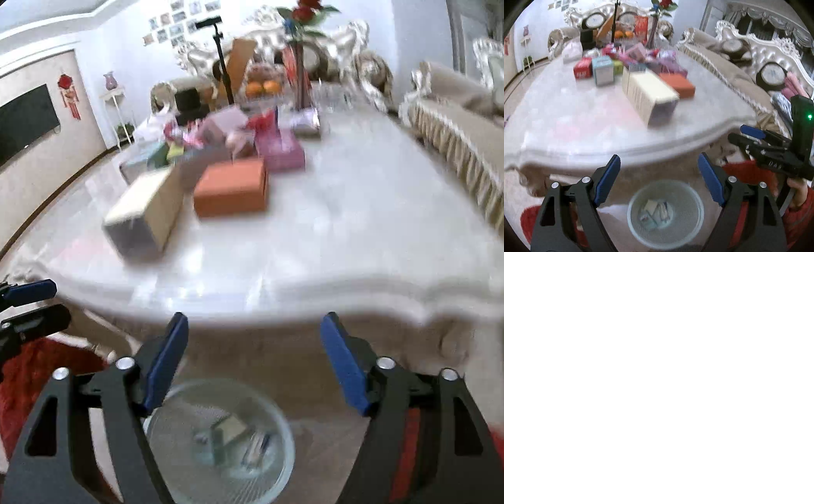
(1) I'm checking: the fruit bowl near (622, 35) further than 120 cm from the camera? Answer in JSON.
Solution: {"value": false}
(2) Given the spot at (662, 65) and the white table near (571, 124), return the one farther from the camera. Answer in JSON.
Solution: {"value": "spot at (662, 65)"}
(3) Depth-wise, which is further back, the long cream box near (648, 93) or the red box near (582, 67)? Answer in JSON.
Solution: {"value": "red box"}
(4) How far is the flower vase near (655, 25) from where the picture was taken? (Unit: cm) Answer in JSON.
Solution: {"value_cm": 45.8}
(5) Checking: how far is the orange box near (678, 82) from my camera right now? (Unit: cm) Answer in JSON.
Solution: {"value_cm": 24.3}
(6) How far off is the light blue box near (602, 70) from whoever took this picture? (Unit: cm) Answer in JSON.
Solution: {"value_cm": 21.2}
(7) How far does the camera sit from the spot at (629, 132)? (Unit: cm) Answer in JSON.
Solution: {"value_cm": 16.8}
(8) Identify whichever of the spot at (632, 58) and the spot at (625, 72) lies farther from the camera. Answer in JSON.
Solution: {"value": "spot at (632, 58)"}
